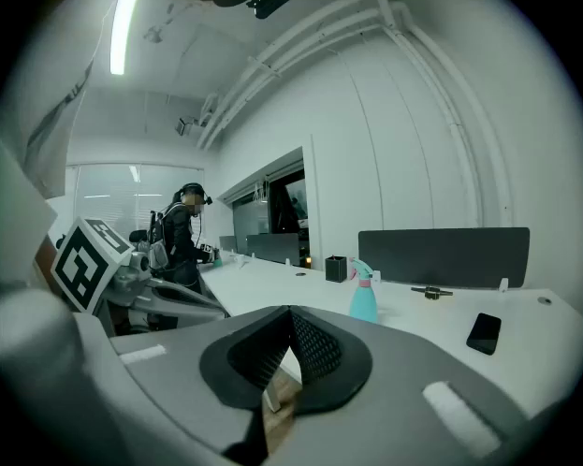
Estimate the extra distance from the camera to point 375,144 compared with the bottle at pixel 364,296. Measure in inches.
16.6 inches
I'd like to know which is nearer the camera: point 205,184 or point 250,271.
point 250,271
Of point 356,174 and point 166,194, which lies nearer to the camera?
point 356,174
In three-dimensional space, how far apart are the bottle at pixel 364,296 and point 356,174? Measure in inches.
31.7 inches
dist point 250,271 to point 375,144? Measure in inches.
46.9 inches
